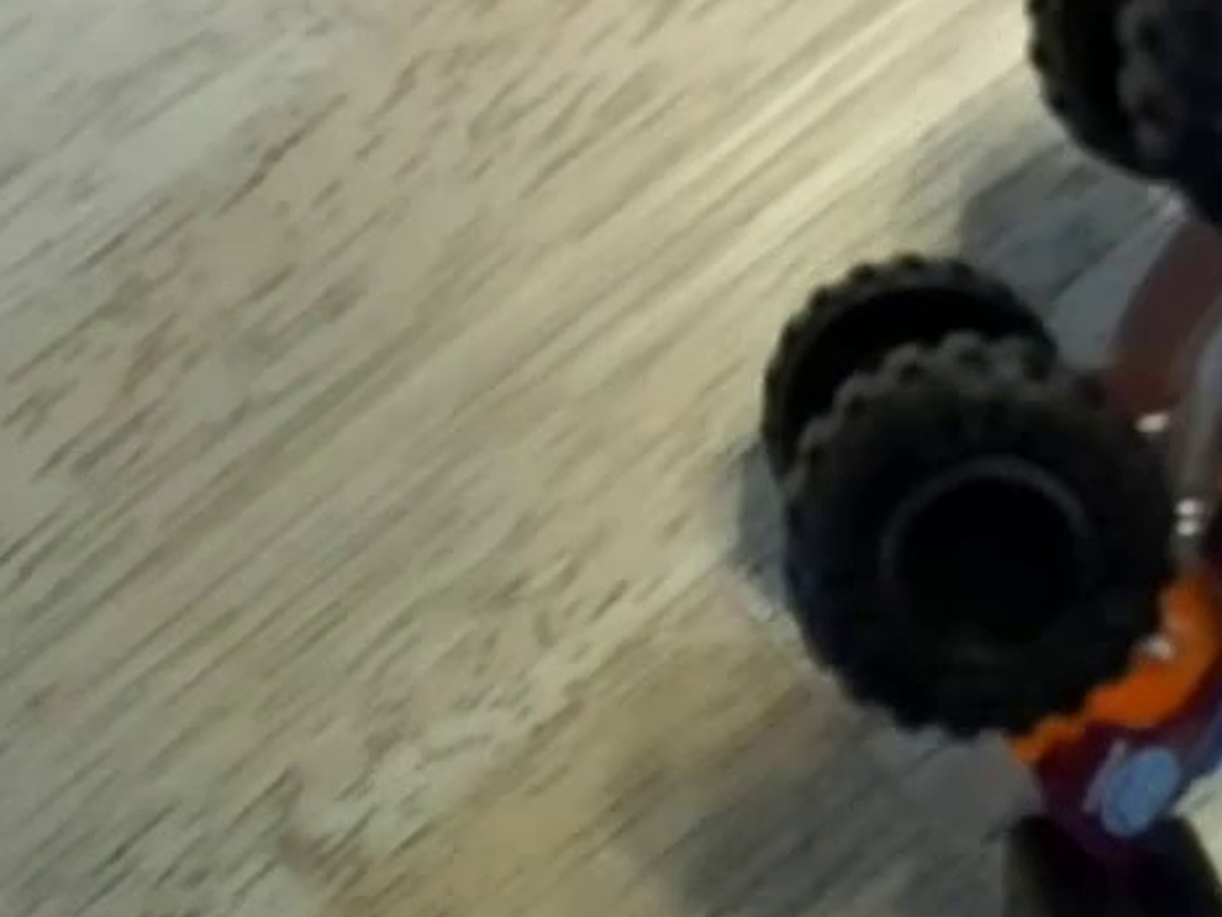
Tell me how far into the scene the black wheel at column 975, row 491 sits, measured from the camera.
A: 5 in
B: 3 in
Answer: A: 5 in
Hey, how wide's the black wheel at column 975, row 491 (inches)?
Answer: 1 in
